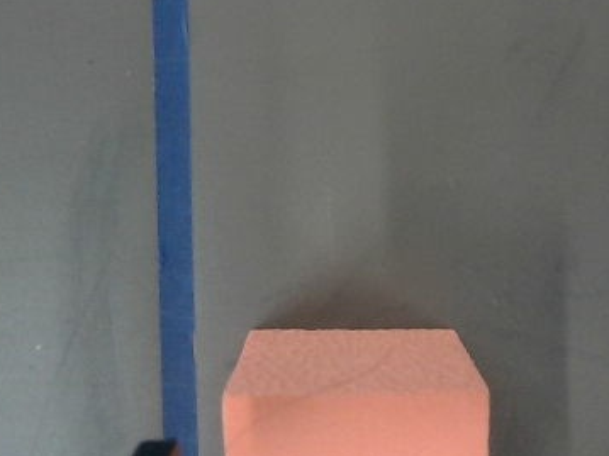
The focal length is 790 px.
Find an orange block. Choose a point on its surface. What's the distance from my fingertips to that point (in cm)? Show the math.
Where the fingertips would meet: at (416, 451), depth: about 16.0 cm
Orange block: at (357, 431), depth: about 17.0 cm
Forward = object depth - fingertip depth = 17.0 - 16.0 = 1.0 cm
Right of the fingertips: about -1.2 cm
Down from the fingertips: about -0.1 cm
Straight-line distance = sqrt(forward^2 + right^2 + down^2) = sqrt(1.0^2 + (-1.2)^2 + (-0.1)^2) = 1.6 cm
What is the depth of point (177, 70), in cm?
22.4
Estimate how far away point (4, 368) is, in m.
0.227
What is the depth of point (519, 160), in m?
0.227
